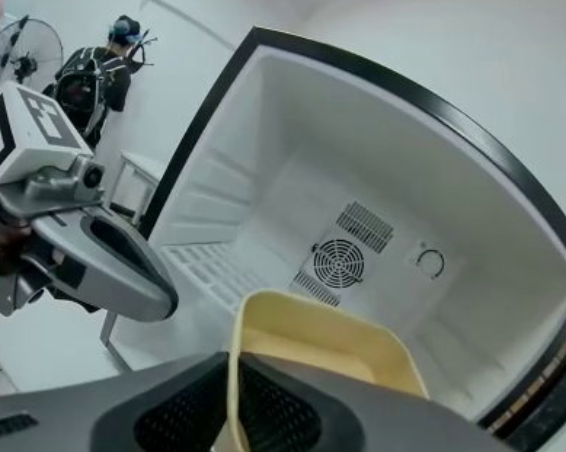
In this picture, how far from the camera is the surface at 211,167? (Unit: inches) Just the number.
9.0
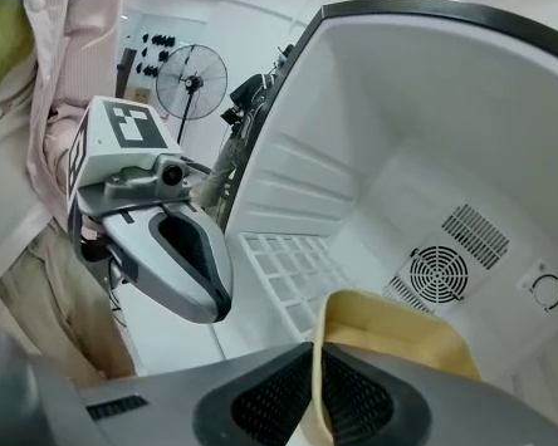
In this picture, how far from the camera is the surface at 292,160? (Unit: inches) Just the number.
8.2
